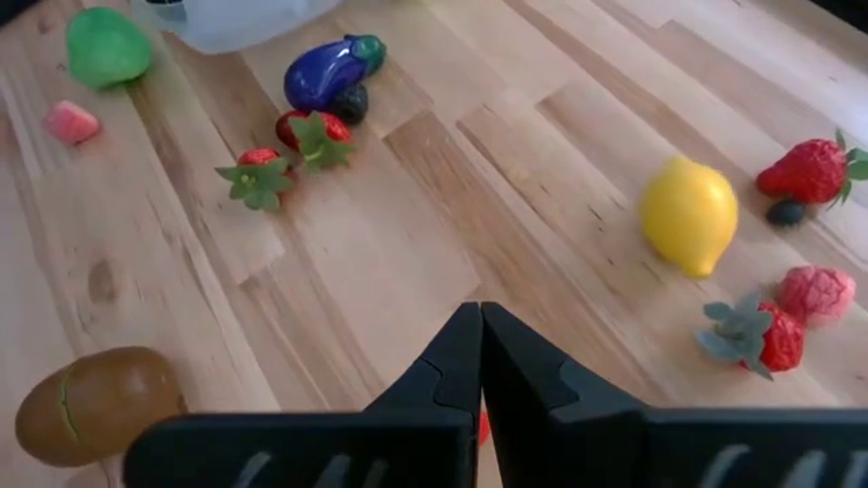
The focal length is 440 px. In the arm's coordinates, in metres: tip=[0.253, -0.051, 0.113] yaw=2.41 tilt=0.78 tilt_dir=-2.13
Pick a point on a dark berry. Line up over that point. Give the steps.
Dark berry: at (347, 107)
Where the gripper would land: (505, 381)
Error right in the image ≈ -0.091 m
Error up in the image ≈ 0.169 m
Image right, in the arm's axes = (cos(yaw), sin(yaw)) = (cos(2.41), sin(2.41)) = (-0.744, 0.668)
Image up, in the arm's axes = (-sin(yaw), cos(yaw)) = (-0.668, -0.744)
Move = error right × image right + error up × image up = -0.091 × (-0.744, 0.668) + 0.169 × (-0.668, -0.744) = (-0.045, -0.187) m
Target = tip + move = (0.253, -0.051) + (-0.045, -0.187) = (0.208, -0.238) m
Length of the move = √((-0.045)² + (-0.187)²) = 0.192 m
Already lined up (within 0.02 m)? 0.192 ≥ 0.02, so no
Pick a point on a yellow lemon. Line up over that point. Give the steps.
Yellow lemon: at (688, 209)
Where the gripper would land: (505, 381)
Error right in the image ≈ 0.089 m
Error up in the image ≈ 0.070 m
Image right, in the arm's axes = (cos(yaw), sin(yaw)) = (cos(2.41), sin(2.41)) = (-0.744, 0.668)
Image up, in the arm's axes = (-sin(yaw), cos(yaw)) = (-0.668, -0.744)
Move = error right × image right + error up × image up = 0.089 × (-0.744, 0.668) + 0.070 × (-0.668, -0.744) = (-0.113, 0.007) m
Target = tip + move = (0.253, -0.051) + (-0.113, 0.007) = (0.140, -0.044) m
Length of the move = √((-0.113)² + 0.007²) = 0.113 m
Already lined up (within 0.02 m)? 0.113 ≥ 0.02, so no
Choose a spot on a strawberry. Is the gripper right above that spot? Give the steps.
Strawberry: at (261, 174)
Where the gripper would land: (505, 381)
Error right in the image ≈ -0.135 m
Error up in the image ≈ 0.116 m
Image right, in the arm's axes = (cos(yaw), sin(yaw)) = (cos(2.41), sin(2.41)) = (-0.744, 0.668)
Image up, in the arm's axes = (-sin(yaw), cos(yaw)) = (-0.668, -0.744)
Move = error right × image right + error up × image up = -0.135 × (-0.744, 0.668) + 0.116 × (-0.668, -0.744) = (0.023, -0.176) m
Target = tip + move = (0.253, -0.051) + (0.023, -0.176) = (0.276, -0.227) m
Length of the move = √(0.023² + (-0.176)²) = 0.177 m
Lined up (within 0.02 m)? 0.177 ≥ 0.02, so no
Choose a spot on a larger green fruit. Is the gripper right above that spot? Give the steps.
Larger green fruit: at (110, 49)
Where the gripper would land: (505, 381)
Error right in the image ≈ -0.263 m
Error up in the image ≈ 0.224 m
Image right, in the arm's axes = (cos(yaw), sin(yaw)) = (cos(2.41), sin(2.41)) = (-0.744, 0.668)
Image up, in the arm's axes = (-sin(yaw), cos(yaw)) = (-0.668, -0.744)
Move = error right × image right + error up × image up = -0.263 × (-0.744, 0.668) + 0.224 × (-0.668, -0.744) = (0.046, -0.342) m
Target = tip + move = (0.253, -0.051) + (0.046, -0.342) = (0.299, -0.393) m
Length of the move = √(0.046² + (-0.342)²) = 0.345 m
Lined up (within 0.02 m)? 0.345 ≥ 0.02, so no
